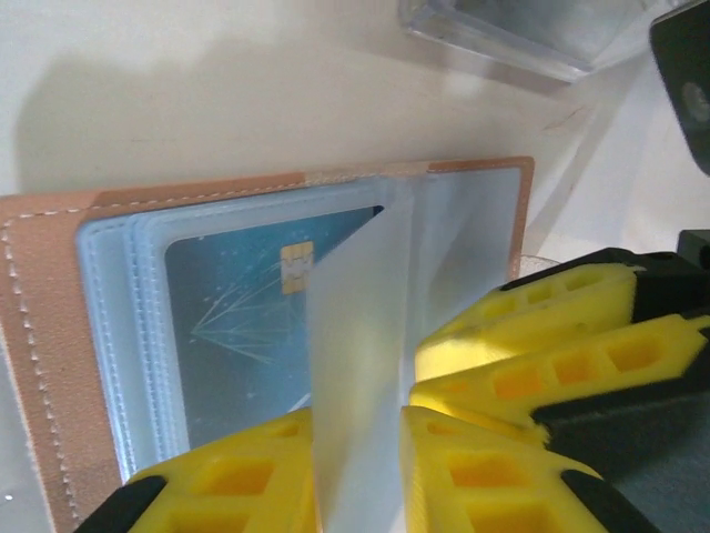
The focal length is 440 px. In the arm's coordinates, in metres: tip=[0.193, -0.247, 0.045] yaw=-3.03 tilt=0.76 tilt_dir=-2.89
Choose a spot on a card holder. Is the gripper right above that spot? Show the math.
Card holder: at (92, 426)
Spot straight below the gripper: (310, 390)
Offset right in the picture ≈ -0.044 m
Offset up in the picture ≈ 0.011 m (measured parallel to the ground, though from here the point appears below the landing spot)
Picture right, in the arm's axes = (cos(yaw), sin(yaw)) = (cos(-3.03), sin(-3.03)) = (-0.994, -0.111)
Picture up, in the arm's axes = (-sin(yaw), cos(yaw)) = (0.111, -0.994)
Move = offset right * picture right + offset up * picture up = -0.044 * (-0.994, -0.111) + 0.011 * (0.111, -0.994) = (0.045, -0.006) m
Target = tip + move = (0.193, -0.247) + (0.045, -0.006) = (0.238, -0.253) m
Length of the move = sqrt(0.045^2 + (-0.006)^2) = 0.045 m
Lined up (within 0.02 m)? 0.045 >= 0.02, so no
